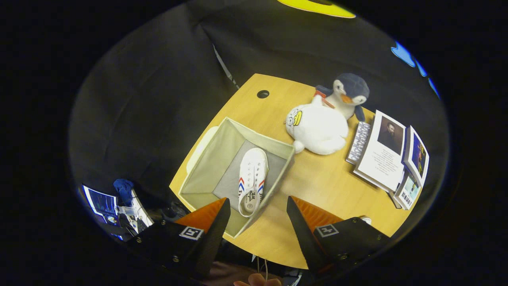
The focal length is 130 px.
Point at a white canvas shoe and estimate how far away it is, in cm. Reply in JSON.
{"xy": [254, 161], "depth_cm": 39.0}
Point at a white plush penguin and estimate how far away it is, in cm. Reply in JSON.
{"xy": [316, 124], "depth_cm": 31.4}
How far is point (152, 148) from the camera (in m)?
0.680
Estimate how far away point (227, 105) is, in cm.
58.7
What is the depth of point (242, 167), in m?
0.390
